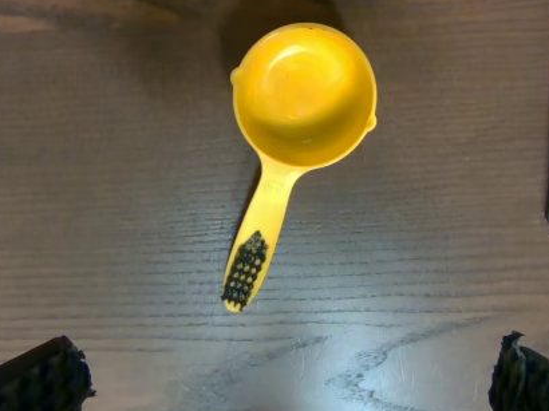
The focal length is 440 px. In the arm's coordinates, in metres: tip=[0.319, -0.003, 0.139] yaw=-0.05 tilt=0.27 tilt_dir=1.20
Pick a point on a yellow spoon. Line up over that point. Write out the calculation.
Yellow spoon: at (301, 89)
Where the gripper would land: (269, 232)
Error right in the image ≈ 0.016 m
Error up in the image ≈ 0.072 m
Image right, in the arm's axes = (cos(yaw), sin(yaw)) = (cos(-0.05), sin(-0.05)) = (0.999, -0.050)
Image up, in the arm's axes = (-sin(yaw), cos(yaw)) = (0.050, 0.999)
Move = error right · image right + error up · image up = 0.016 · (0.999, -0.050) + 0.072 · (0.050, 0.999) = (0.020, 0.071) m
Target = tip + move = (0.319, -0.003) + (0.020, 0.071) = (0.339, 0.068) m
Length of the move = √(0.020² + 0.071²) = 0.074 m
Lined up to begin with (within 0.02 m)? 0.074 ≥ 0.02, so no
